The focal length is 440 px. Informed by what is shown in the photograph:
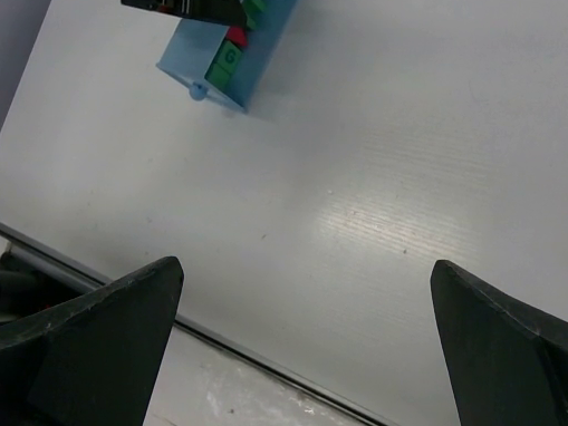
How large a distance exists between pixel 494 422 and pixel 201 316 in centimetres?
40.5

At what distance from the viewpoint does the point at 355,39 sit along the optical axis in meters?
0.44

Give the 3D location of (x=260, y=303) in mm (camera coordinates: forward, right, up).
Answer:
(434, -22, -89)

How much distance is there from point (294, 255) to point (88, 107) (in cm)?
40.5

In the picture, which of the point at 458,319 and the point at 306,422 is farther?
the point at 306,422

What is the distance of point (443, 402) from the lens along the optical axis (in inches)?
13.05

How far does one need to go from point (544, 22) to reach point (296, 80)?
237mm

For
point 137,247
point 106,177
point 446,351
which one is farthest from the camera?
point 106,177

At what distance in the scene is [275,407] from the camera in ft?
1.31

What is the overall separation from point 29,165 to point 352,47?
0.52 meters

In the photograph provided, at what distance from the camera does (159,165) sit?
54.5 centimetres

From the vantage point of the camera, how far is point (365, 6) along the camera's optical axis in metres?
0.44

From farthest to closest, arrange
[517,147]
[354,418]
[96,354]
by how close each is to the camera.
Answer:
[354,418]
[517,147]
[96,354]

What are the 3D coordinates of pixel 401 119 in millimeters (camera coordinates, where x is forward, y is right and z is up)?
(396, 108, 86)

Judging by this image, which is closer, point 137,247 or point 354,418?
point 354,418

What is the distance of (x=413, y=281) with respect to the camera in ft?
1.19

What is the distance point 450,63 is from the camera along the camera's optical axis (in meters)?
0.38

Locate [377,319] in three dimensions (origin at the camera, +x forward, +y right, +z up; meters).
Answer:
(0.371, 0.081, -0.092)

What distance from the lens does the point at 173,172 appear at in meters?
0.53

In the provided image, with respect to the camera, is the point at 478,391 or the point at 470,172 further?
the point at 470,172

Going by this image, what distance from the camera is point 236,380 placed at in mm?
426

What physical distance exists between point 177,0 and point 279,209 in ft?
0.68

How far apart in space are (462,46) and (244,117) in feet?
0.77
